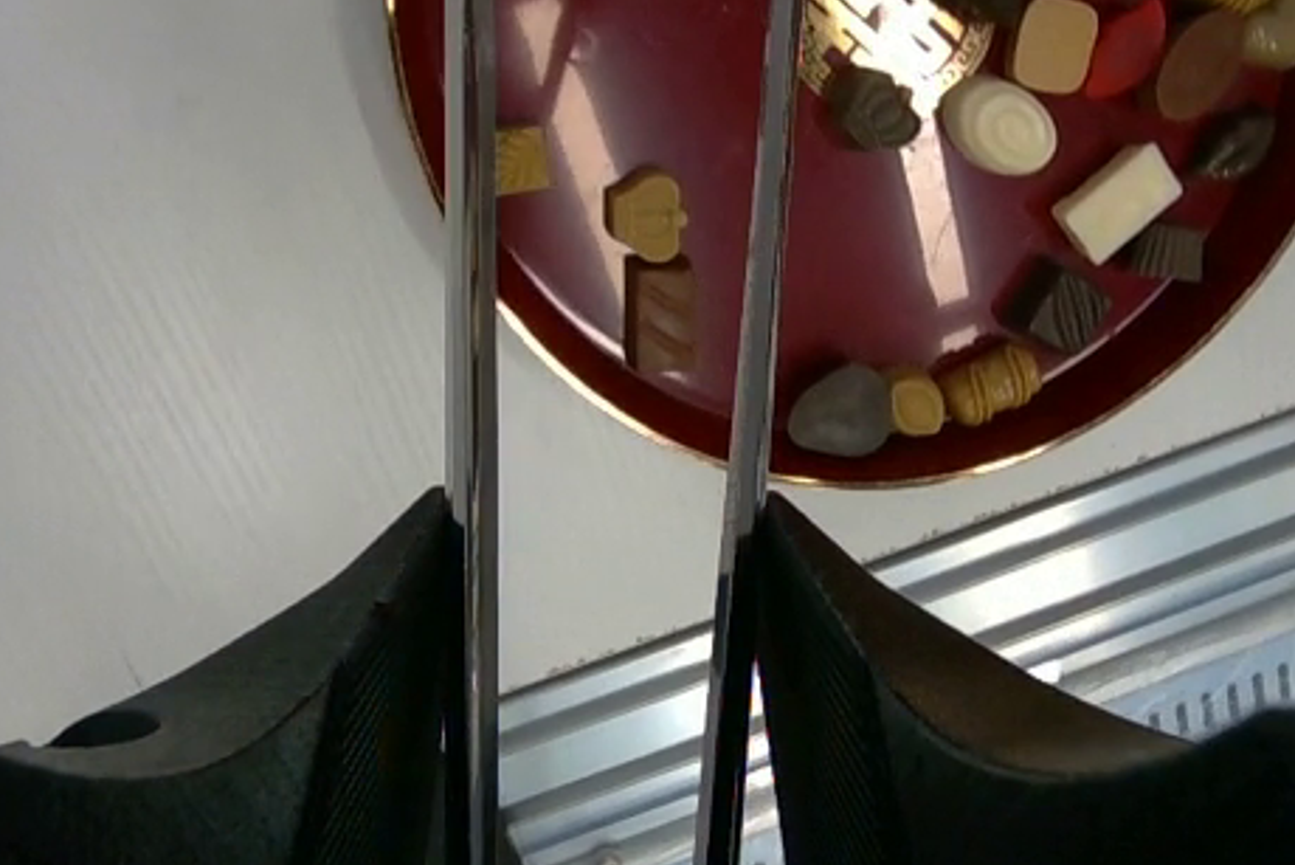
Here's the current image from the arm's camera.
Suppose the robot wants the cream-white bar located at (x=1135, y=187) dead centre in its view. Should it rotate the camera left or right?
Right.
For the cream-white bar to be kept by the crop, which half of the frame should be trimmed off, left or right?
Left.
